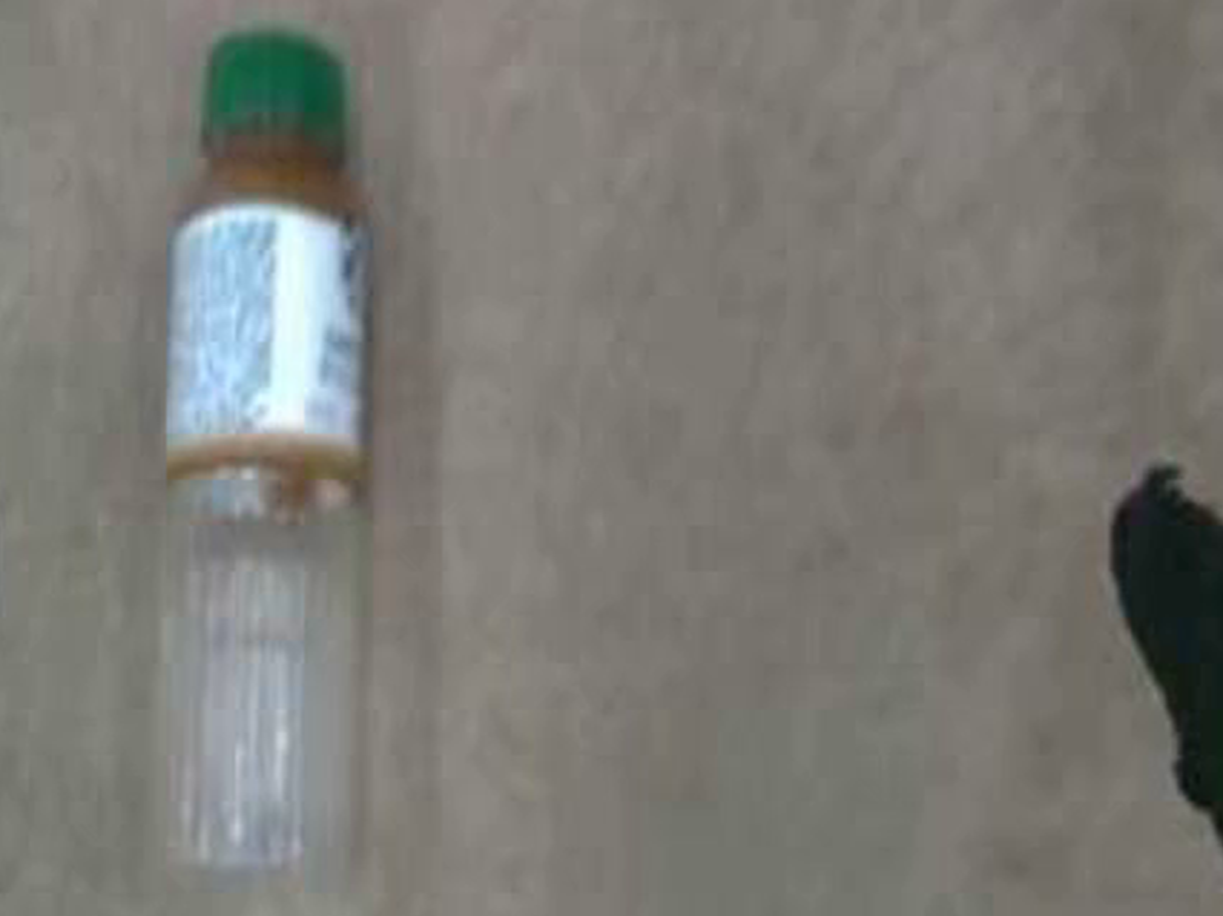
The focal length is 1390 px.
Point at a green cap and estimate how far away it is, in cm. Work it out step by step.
Position in the image: (274, 78)
Opposite edges: (204, 83), (344, 95)
Apparent size = √((344 - 204)² + (95 - 83)²) = 141 px
Physical size ≈ 3.8 cm
Depth = focal length × physical size / apparent size = 1390 × 3.8 / 141 = 37.5 cm
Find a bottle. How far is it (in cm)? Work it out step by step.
Position in the image: (265, 314)
Opposite edges: (169, 450), (364, 455)
Apparent size = √((364 - 169)² + (455 - 450)²) = 195 px
Physical size ≈ 5.1 cm
Depth = focal length × physical size / apparent size = 1390 × 5.1 / 195 = 36.4 cm
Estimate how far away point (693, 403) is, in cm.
38.5
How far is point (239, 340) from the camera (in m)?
0.361
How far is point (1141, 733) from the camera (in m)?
0.352
